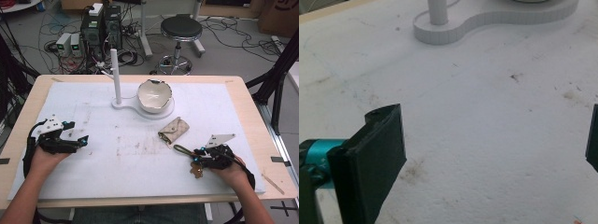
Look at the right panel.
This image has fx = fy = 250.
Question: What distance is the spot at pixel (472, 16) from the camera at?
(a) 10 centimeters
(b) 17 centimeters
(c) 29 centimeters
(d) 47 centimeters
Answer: c

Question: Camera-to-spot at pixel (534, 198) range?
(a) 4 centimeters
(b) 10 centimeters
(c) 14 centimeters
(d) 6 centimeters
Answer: c

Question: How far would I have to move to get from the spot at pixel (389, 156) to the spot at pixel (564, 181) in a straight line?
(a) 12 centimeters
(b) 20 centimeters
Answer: a

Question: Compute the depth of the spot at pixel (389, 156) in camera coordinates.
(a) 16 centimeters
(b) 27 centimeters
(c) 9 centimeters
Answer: c

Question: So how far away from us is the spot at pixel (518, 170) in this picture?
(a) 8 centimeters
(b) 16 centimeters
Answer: b

